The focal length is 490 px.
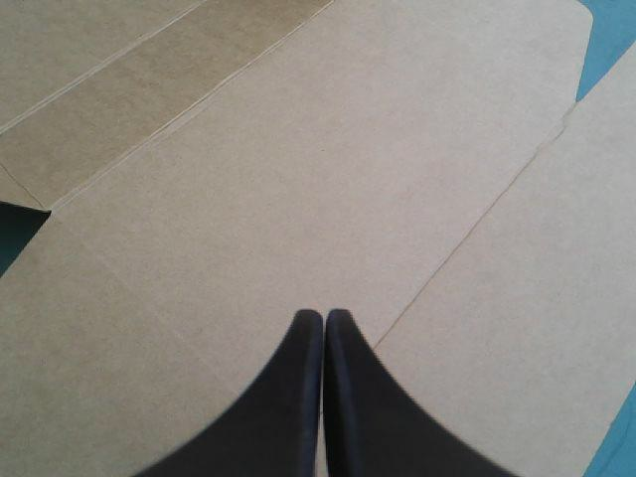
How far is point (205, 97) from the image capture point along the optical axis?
336mm

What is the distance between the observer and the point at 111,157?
0.308m

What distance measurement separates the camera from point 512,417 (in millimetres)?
222

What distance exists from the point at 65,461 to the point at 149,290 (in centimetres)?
8.4

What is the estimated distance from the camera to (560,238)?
0.269 m

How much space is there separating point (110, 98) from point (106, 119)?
0.061 ft

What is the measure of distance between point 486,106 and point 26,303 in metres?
0.294

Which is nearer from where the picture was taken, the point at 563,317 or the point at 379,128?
the point at 563,317

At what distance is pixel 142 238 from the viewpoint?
0.911 feet

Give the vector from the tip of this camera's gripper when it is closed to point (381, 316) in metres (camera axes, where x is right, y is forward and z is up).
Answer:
(0.031, 0.127, -0.019)

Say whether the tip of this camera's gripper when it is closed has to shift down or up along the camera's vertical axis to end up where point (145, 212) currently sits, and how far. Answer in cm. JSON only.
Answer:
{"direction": "up", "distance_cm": 3.4}

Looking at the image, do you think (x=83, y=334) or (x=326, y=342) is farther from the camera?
(x=83, y=334)

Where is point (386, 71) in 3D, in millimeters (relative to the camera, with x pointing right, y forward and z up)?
(48, 344, 101)

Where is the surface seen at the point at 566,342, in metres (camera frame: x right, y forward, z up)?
(0.121, 0.239, -0.061)

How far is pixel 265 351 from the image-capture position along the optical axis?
241 millimetres

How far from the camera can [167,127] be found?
1.058 ft

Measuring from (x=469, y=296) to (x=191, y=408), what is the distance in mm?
147

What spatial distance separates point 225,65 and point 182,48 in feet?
0.122

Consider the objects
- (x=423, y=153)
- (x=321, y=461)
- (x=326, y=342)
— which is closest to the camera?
(x=326, y=342)

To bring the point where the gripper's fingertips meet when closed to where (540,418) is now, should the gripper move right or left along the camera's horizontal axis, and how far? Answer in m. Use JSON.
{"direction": "right", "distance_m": 0.098}

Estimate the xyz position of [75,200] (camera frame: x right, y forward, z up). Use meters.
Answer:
(-0.143, 0.292, 0.009)

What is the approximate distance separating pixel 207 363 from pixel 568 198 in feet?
0.714

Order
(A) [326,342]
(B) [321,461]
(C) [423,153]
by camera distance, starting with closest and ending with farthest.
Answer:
1. (A) [326,342]
2. (B) [321,461]
3. (C) [423,153]

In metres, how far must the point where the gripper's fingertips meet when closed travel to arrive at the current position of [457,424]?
0.132

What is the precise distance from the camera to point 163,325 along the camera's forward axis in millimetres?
250

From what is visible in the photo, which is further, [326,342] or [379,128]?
[379,128]

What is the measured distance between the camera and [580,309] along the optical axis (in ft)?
0.812
